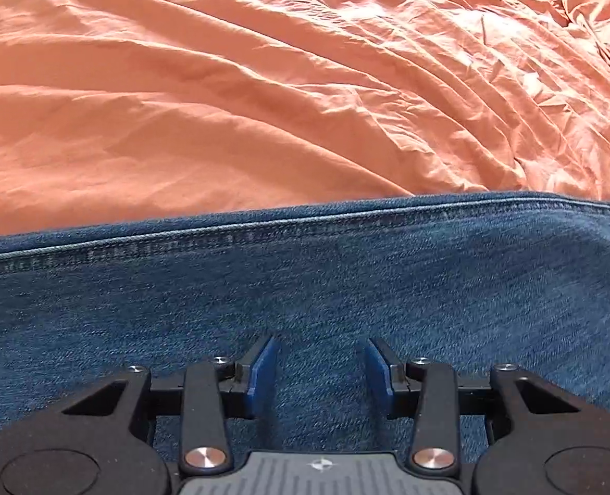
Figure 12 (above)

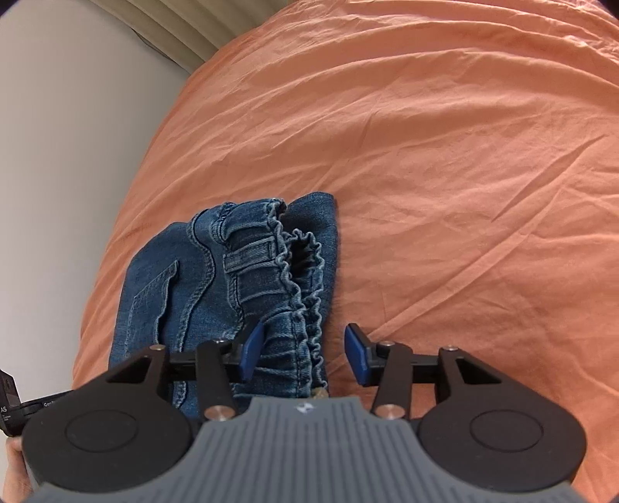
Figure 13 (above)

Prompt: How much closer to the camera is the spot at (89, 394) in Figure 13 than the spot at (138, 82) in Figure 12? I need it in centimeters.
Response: 20.1

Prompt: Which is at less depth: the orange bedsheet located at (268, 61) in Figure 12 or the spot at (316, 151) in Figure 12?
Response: spot at (316, 151) in Figure 12

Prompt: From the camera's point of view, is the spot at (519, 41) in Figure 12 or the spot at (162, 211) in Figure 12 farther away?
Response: spot at (519, 41) in Figure 12

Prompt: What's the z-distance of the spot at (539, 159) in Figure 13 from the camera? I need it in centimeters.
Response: 13.5

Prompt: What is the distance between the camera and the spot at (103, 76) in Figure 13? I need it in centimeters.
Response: 102.7

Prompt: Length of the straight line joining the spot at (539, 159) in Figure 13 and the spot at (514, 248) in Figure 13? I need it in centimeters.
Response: 6.9

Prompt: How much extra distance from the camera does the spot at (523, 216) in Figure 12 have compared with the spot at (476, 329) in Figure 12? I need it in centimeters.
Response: 3.1

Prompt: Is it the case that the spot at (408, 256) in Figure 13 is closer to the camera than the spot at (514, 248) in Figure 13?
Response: no

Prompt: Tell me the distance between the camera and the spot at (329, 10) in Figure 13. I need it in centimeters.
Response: 44.7

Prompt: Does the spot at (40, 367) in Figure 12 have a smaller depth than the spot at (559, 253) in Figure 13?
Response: no

